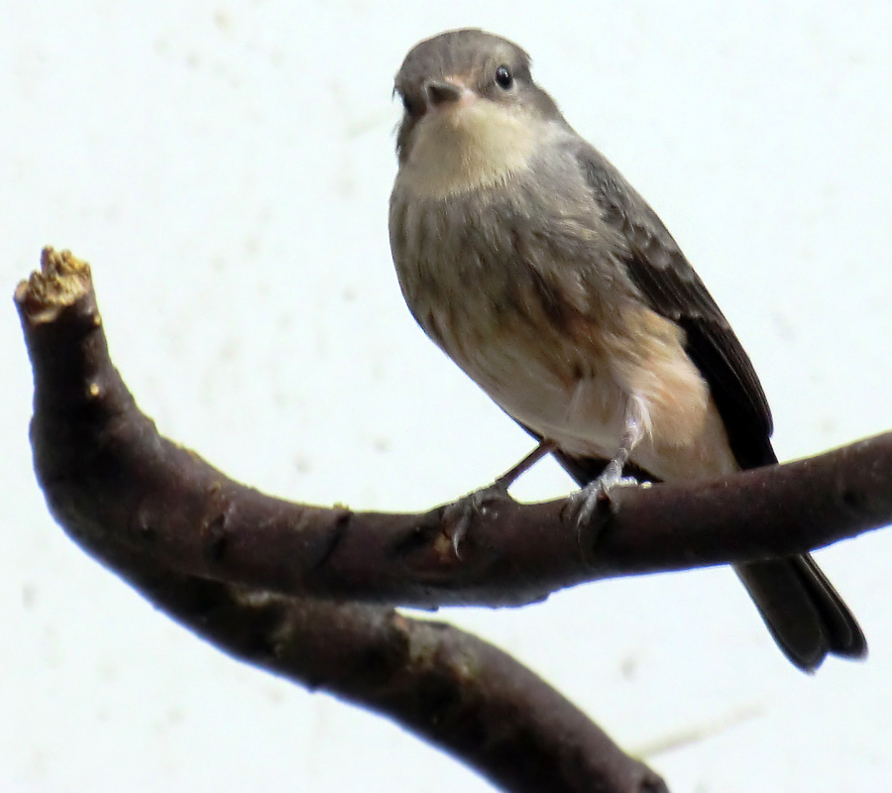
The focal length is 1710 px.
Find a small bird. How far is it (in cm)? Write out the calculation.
Position in the image: (578, 307)
Edges: (404, 64), (836, 654)
Size in pixels = sqrt((836 - 404)**2 + (654 - 64)**2) = 731 px
Real size ~ 13.0 cm
Depth = focal length * real size / size in pixels = 1710 * 13.0 / 731 = 30.4 cm
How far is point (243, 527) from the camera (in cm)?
27.7
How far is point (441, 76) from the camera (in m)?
0.305
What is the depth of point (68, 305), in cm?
25.5
